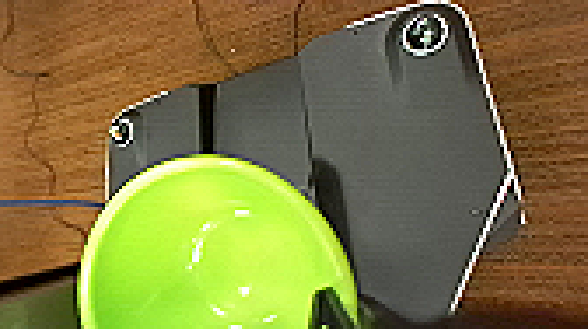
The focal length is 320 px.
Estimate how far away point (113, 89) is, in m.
0.93
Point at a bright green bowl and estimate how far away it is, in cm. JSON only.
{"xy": [211, 250], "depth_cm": 15.9}
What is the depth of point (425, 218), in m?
0.37
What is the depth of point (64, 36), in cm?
98.2
